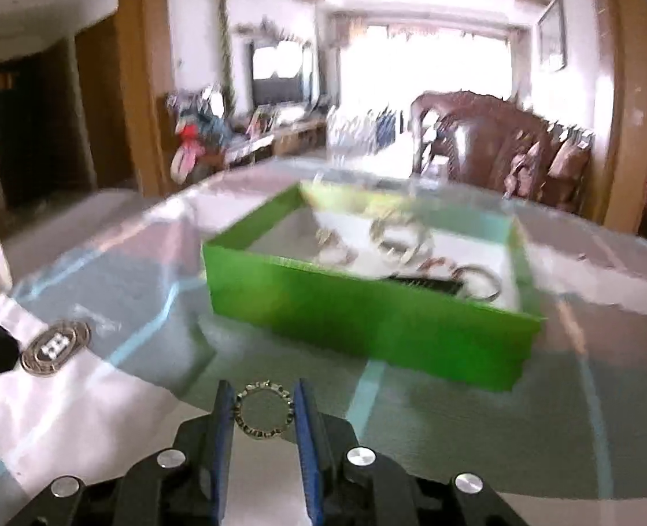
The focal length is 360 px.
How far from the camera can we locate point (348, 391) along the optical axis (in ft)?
0.82

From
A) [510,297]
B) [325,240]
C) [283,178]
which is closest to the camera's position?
[510,297]

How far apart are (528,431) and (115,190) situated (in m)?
4.20

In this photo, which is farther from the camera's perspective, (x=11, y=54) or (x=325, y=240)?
(x=11, y=54)

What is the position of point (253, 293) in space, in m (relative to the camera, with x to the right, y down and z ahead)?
(-0.058, 0.025, 0.291)

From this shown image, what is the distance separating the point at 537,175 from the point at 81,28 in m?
4.33

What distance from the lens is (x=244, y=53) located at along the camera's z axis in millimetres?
3716

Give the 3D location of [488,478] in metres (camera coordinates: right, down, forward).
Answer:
(0.114, 0.133, 0.183)

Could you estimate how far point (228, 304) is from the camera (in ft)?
1.01

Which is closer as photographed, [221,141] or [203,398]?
[203,398]

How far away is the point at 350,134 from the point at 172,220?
4675 millimetres

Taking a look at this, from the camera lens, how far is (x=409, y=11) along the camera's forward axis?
4679mm

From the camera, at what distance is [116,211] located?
9.436 feet

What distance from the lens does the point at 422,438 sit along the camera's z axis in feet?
0.70

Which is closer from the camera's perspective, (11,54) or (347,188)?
(347,188)

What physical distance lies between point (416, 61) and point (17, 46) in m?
5.78

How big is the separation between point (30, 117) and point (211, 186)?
453.9 cm

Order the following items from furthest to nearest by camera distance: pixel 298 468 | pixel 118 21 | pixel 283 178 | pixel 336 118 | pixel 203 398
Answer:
pixel 336 118 > pixel 118 21 > pixel 283 178 > pixel 203 398 > pixel 298 468

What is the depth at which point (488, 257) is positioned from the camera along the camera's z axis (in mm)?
399

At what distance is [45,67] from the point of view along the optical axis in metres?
2.94

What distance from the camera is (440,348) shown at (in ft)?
0.82

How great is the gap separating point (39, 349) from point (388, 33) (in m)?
6.30

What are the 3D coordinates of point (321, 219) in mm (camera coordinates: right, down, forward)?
(-2, -56, 462)
